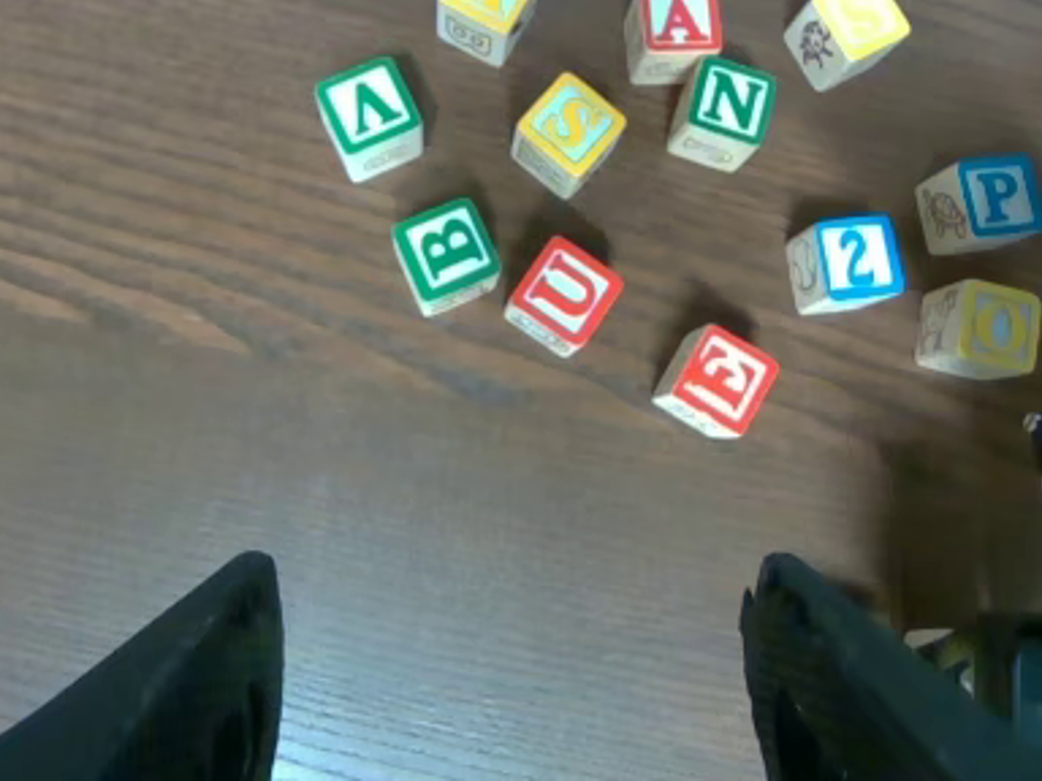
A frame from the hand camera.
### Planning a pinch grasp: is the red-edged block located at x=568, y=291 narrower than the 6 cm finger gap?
Yes

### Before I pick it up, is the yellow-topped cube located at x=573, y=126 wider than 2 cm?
Yes

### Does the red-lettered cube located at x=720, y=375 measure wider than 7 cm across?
No

